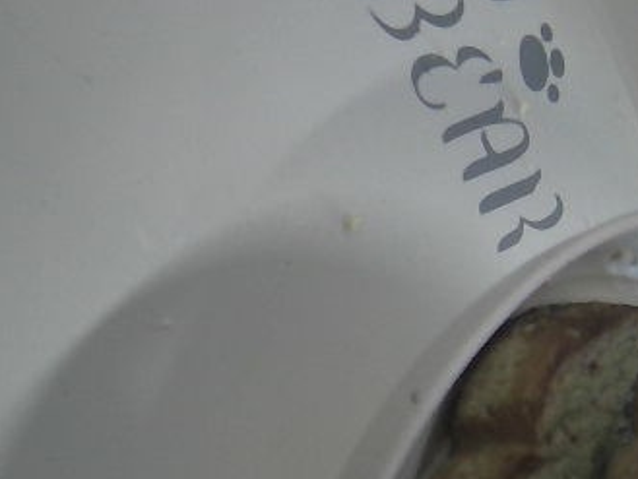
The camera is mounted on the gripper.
Q: Depth estimate for pixel (82, 121), please. Roughly is fine.
A: Relative to the camera, pixel (82, 121) sits at a depth of 165mm.
Q: So how far is pixel (26, 241) from pixel (233, 324)? Roughly is fine.
A: From pixel (26, 241) to pixel (233, 324) it is 47mm.
Q: Of pixel (518, 332) and pixel (617, 212), which one is farther from the camera?
A: Checking pixel (617, 212) against pixel (518, 332), the farther from the camera turns out to be pixel (617, 212).
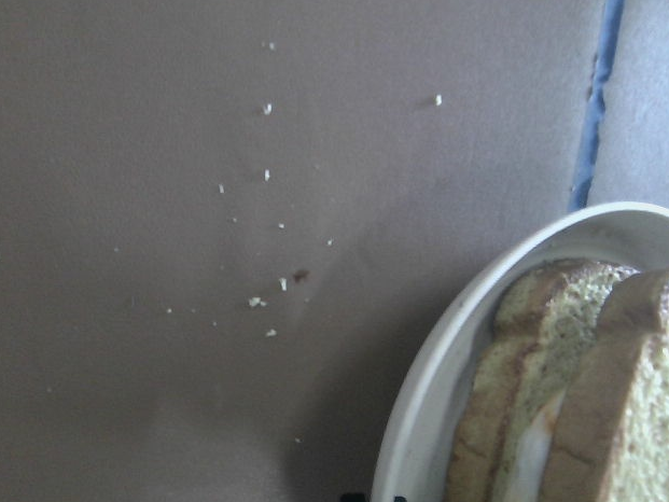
Q: Depth estimate for pixel (267, 115), please. Roughly is fine.
A: Relative to the camera, pixel (267, 115) sits at a depth of 160mm.
Q: So how far is pixel (540, 178) from pixel (523, 289)? Roughly is fine.
A: From pixel (540, 178) to pixel (523, 289) it is 61mm.
Q: Of pixel (98, 26) and pixel (540, 178), which one is farther from the camera?
A: Checking pixel (540, 178) against pixel (98, 26), the farther from the camera turns out to be pixel (540, 178).
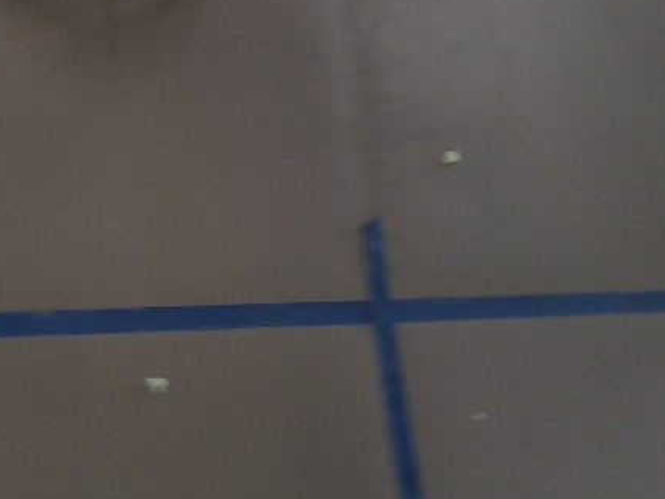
Q: Depth estimate for pixel (157, 355), please. Roughly is fine.
A: Relative to the camera, pixel (157, 355) sits at a depth of 279mm.
Q: So how far is pixel (650, 282) from pixel (504, 11)? Roughly is fine.
A: From pixel (650, 282) to pixel (504, 11) it is 142mm.
Q: Of pixel (650, 282) and pixel (160, 291), which one is farther from the camera?
A: Checking pixel (160, 291) against pixel (650, 282), the farther from the camera turns out to be pixel (650, 282).
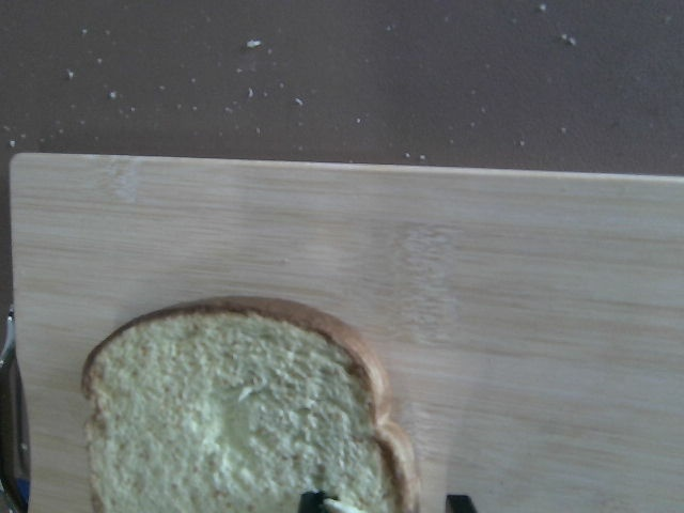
Q: Depth estimate for pixel (76, 290), please. Roughly is fine.
A: Relative to the camera, pixel (76, 290) sits at a depth of 186mm.
Q: So how far is pixel (448, 190) from pixel (511, 25)? Roughly is fine.
A: From pixel (448, 190) to pixel (511, 25) it is 56mm.
